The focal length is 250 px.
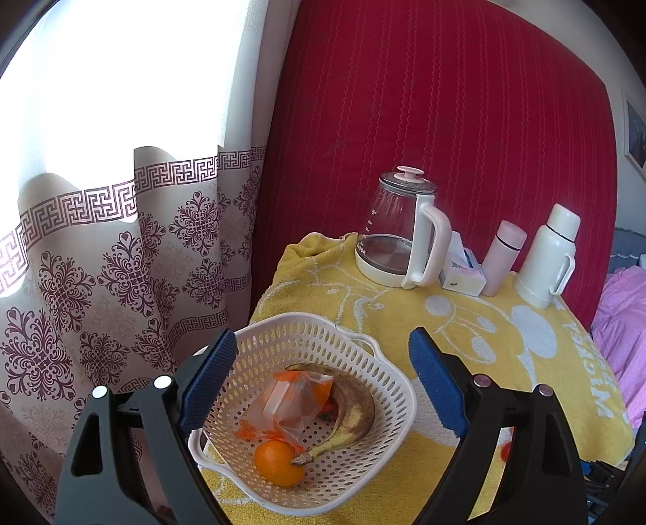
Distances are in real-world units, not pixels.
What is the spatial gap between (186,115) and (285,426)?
1.847ft

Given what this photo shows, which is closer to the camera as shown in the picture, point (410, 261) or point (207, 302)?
point (410, 261)

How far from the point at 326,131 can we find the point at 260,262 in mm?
563

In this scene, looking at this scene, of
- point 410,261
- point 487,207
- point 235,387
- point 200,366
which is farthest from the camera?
point 487,207

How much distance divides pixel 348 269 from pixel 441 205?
51.3 cm

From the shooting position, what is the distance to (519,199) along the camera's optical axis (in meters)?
0.693

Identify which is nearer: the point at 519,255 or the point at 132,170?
the point at 132,170

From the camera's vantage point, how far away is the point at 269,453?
0.149 meters

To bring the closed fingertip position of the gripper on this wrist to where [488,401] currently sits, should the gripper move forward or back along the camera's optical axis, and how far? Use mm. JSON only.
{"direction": "back", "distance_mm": 72}

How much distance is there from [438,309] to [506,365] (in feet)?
0.518

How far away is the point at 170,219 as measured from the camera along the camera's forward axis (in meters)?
0.456

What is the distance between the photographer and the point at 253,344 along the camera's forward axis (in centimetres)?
23.2

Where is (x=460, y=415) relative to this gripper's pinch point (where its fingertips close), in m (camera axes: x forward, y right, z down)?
(-0.069, 0.047, 0.015)

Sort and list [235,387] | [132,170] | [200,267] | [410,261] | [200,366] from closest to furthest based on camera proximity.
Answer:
[200,366] < [235,387] < [132,170] < [410,261] < [200,267]

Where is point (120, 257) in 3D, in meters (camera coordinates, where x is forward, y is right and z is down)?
(0.274, -0.289, -0.010)

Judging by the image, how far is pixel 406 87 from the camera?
26.55 inches

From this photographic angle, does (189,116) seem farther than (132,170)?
Yes

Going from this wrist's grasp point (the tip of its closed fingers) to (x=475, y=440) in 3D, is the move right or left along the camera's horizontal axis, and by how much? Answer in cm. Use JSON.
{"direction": "right", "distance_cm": 4.3}

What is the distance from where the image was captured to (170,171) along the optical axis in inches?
16.10

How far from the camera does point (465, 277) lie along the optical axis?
0.428 metres

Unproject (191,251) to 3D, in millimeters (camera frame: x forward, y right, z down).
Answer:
(509, -292, -29)

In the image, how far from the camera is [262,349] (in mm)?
236

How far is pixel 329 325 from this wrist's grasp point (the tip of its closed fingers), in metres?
0.119

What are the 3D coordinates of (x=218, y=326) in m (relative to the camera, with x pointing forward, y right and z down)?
(0.639, -0.285, 0.174)

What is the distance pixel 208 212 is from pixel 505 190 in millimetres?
965

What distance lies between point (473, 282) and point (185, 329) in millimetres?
704

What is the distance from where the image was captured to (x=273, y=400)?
181mm
